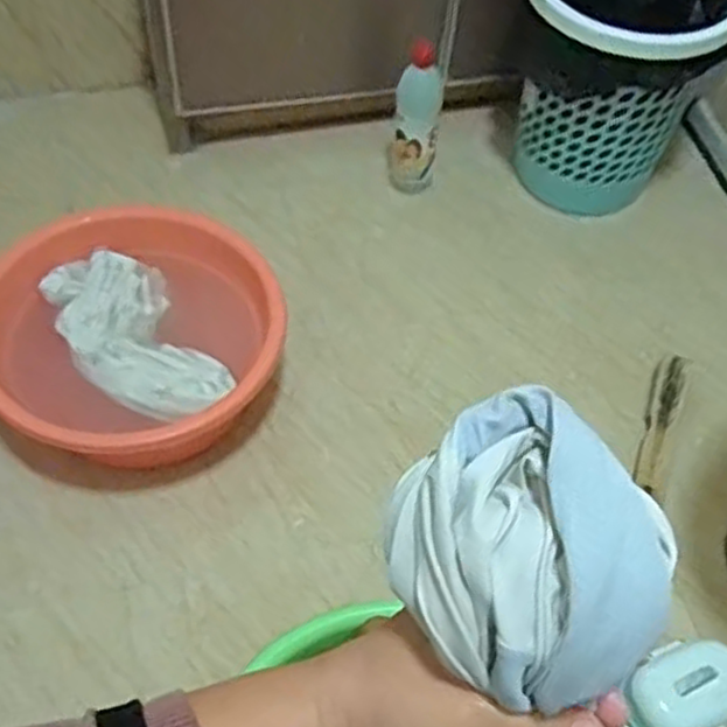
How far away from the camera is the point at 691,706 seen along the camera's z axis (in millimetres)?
770

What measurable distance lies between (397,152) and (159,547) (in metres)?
0.628

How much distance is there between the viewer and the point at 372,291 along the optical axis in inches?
46.38

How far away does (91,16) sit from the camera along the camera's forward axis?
4.275ft

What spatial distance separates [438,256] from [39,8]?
0.658 meters

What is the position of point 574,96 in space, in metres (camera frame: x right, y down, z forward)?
(0.261, -0.310, 1.122)

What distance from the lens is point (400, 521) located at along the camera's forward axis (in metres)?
0.304

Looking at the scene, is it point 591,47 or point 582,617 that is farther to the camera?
point 591,47

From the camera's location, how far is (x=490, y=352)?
1.113 meters

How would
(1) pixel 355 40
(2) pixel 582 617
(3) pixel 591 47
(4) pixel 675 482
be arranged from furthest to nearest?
(1) pixel 355 40
(3) pixel 591 47
(4) pixel 675 482
(2) pixel 582 617

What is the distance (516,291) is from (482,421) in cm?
89.4

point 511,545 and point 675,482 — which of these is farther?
point 675,482

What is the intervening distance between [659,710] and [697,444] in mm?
346

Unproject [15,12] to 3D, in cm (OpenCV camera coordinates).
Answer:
(-48.5, -46.6, 129.2)

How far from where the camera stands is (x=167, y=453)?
2.973 ft

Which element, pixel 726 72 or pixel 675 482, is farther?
pixel 726 72

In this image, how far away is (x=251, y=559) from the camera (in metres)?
0.901

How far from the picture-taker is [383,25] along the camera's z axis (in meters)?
1.255

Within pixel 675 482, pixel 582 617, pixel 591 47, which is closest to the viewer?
pixel 582 617

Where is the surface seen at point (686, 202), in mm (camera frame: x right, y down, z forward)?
(471, -214, 1292)

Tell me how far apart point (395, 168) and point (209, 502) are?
0.546m

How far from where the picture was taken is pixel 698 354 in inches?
42.29

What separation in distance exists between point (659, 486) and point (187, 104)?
83.1 centimetres
